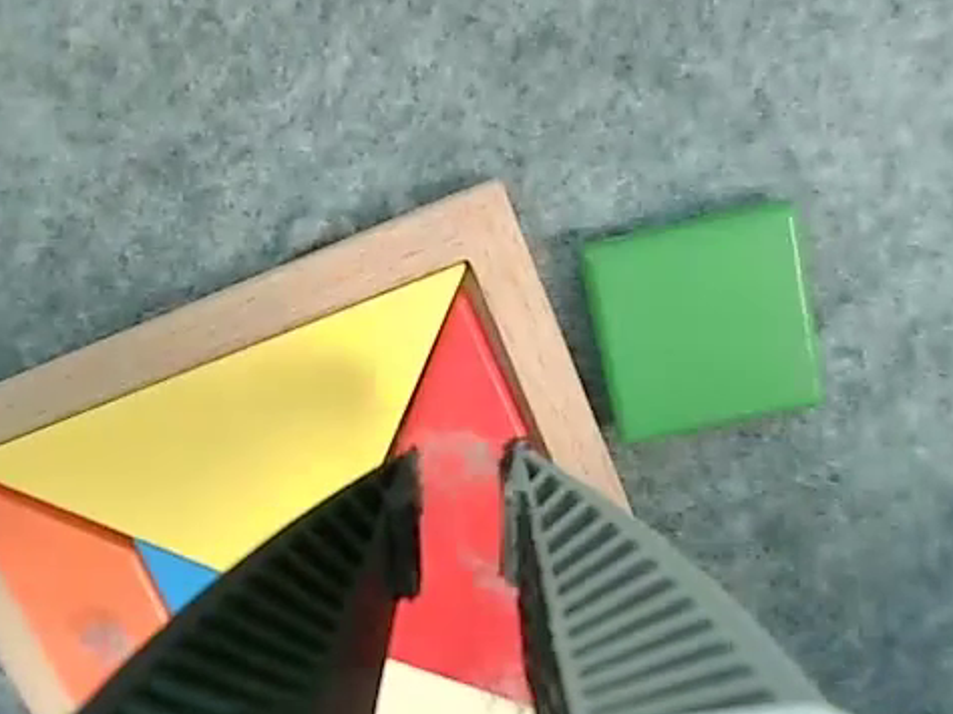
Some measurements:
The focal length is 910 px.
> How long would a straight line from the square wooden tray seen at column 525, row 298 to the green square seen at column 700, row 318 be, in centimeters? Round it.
Around 3 centimeters.
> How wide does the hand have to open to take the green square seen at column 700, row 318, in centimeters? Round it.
Around 4 centimeters.
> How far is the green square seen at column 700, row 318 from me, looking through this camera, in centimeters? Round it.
Around 15 centimeters.
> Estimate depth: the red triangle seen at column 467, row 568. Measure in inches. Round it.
Around 6 inches.
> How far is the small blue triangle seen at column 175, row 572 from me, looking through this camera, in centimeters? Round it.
Around 17 centimeters.
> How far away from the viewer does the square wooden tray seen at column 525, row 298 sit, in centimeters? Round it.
Around 15 centimeters.
